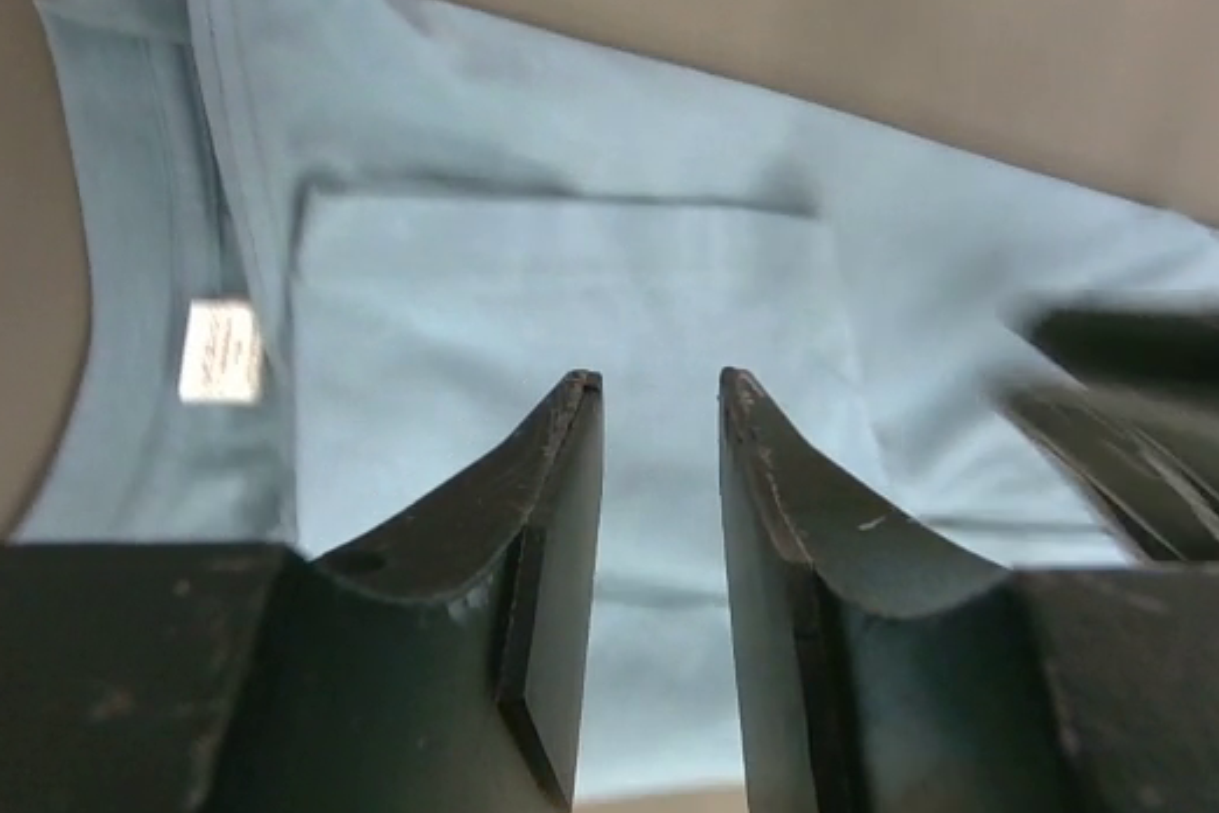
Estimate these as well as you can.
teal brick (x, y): Not in frame
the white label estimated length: 2.6 cm
